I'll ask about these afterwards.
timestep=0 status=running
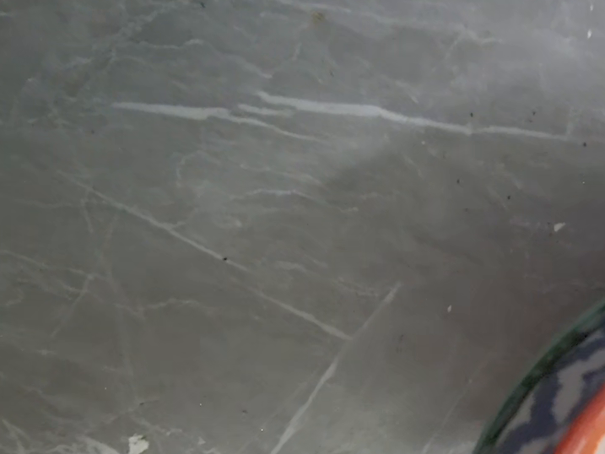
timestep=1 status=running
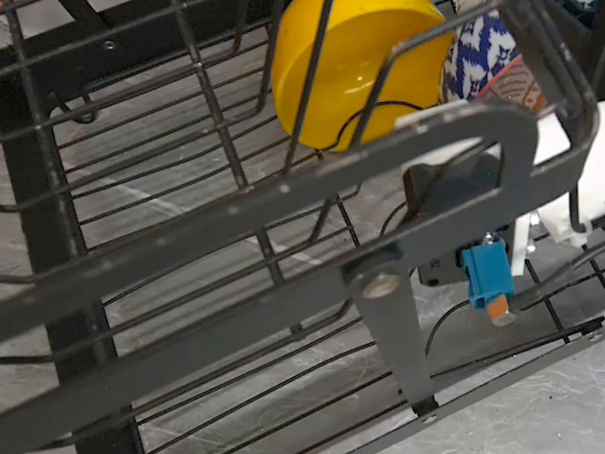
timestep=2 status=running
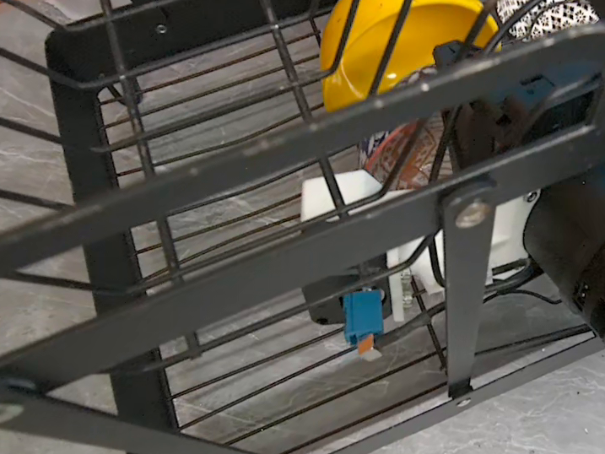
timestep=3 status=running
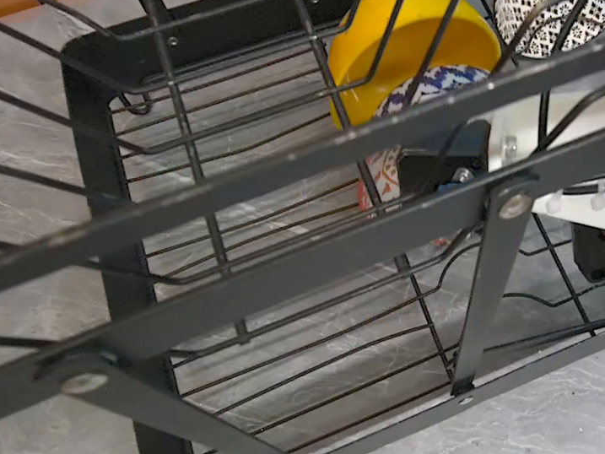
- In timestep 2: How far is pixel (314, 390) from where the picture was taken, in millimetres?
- 348 millimetres
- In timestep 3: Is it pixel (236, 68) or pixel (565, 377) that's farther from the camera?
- pixel (236, 68)
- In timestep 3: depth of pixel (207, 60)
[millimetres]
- 452 millimetres
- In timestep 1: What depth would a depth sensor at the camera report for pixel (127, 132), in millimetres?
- 441 millimetres
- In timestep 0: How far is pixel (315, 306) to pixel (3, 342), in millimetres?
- 94 millimetres
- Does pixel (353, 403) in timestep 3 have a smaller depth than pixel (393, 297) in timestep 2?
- no
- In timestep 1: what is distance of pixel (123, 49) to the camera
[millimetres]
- 416 millimetres
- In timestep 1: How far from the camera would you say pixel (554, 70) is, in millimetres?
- 113 millimetres
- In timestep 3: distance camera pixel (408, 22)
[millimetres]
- 310 millimetres
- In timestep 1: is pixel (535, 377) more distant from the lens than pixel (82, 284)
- yes
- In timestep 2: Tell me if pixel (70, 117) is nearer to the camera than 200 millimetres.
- no
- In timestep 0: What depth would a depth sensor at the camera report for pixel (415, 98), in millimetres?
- 153 millimetres
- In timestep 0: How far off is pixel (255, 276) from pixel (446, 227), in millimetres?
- 55 millimetres
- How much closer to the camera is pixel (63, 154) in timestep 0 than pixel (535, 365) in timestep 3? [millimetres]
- 129 millimetres
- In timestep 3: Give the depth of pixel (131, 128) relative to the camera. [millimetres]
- 459 millimetres
